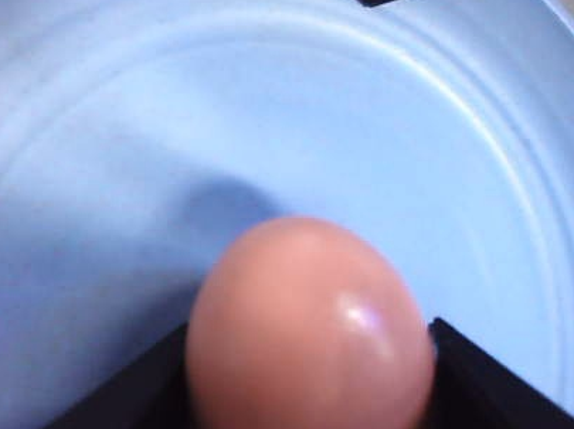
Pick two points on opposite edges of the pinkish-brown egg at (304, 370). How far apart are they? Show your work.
Actual size ≈ 4.0 cm
Edges: (187, 370), (432, 370)
Size in pixels = 432 - 187 = 245 px
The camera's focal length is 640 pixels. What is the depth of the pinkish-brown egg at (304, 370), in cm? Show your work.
Distance from the camera = focal length × actual size / size in pixels = 640 × 4.0 / 245 = 10.4 cm
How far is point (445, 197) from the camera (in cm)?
16.5
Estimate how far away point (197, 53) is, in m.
0.139
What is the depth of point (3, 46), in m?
0.114
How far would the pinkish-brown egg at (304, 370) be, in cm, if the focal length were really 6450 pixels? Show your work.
Distance from the camera = focal length × actual size / size in pixels = 6450 × 4.0 / 245 = 105.3 cm
